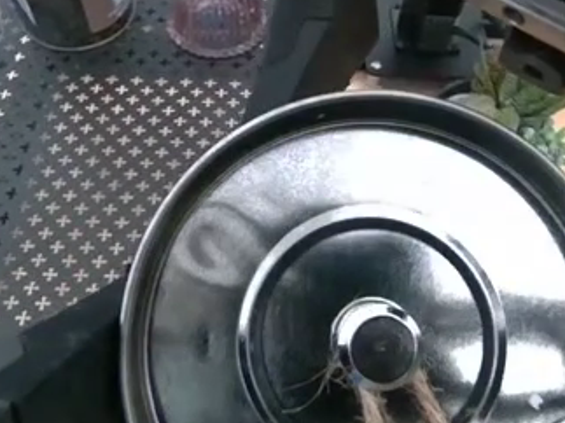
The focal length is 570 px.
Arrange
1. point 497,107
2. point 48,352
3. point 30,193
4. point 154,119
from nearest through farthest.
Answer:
point 48,352, point 30,193, point 154,119, point 497,107

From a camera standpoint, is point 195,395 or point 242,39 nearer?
point 195,395

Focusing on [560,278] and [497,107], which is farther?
[497,107]

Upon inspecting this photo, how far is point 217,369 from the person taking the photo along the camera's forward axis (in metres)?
0.085

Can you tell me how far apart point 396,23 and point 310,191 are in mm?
491

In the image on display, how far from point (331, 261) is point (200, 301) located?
21 millimetres

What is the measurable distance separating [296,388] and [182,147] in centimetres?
28.1

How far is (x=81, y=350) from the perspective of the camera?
7.3 cm

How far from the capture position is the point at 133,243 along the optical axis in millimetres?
317

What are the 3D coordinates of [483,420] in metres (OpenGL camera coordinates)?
(0.029, -0.031, -0.082)

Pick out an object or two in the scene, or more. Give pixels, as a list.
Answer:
- black mesh rack [14, 173]

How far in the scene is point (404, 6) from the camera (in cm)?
51.2

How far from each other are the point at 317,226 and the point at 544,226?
0.115ft

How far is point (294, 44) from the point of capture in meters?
0.135

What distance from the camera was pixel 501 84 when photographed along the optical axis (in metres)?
0.431

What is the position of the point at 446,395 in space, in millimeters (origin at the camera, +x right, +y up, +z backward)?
(24, -27, -83)

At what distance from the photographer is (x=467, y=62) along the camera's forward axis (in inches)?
21.09

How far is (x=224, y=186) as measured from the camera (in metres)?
0.091
